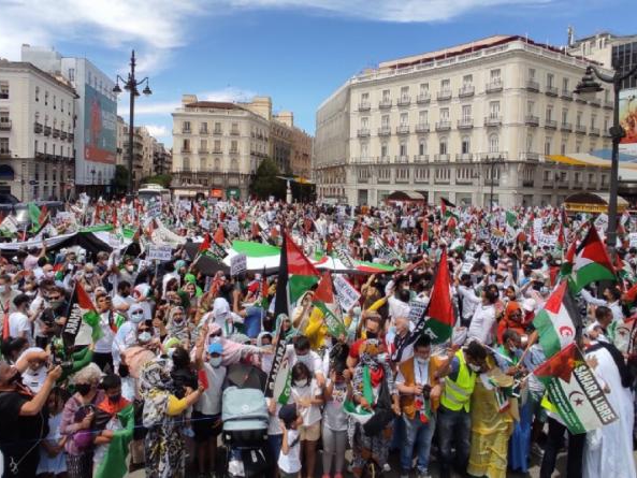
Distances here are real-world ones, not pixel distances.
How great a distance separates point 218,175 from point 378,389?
75119 millimetres

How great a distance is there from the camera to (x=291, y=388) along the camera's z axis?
5.42m

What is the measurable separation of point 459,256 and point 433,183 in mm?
43688

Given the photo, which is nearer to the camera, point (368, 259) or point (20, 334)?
point (20, 334)

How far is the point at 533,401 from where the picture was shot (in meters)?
6.11

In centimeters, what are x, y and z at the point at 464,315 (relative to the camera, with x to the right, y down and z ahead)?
(231, 121, 940)

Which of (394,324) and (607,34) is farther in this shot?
(607,34)

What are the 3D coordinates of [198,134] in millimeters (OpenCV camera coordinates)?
(-15722, -13624, 77944)

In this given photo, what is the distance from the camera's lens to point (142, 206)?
25281 millimetres

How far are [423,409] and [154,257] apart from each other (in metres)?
7.04

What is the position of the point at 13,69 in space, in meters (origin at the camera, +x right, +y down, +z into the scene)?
(-25.96, -14.45, 50.87)

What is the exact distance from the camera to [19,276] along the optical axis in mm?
9171

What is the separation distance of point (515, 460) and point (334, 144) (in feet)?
230

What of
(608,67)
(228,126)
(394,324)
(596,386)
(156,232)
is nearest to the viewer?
(596,386)

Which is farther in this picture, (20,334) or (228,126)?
(228,126)

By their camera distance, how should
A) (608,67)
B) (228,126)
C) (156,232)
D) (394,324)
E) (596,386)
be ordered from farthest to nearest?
(228,126) → (608,67) → (156,232) → (394,324) → (596,386)

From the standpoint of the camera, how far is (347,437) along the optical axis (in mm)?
5654

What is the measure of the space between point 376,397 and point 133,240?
9.86m

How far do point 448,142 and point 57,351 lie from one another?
51.9 m

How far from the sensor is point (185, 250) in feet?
44.7

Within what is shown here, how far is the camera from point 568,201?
30396mm

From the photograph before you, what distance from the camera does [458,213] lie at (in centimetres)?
2773

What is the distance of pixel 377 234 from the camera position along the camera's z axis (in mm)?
16909
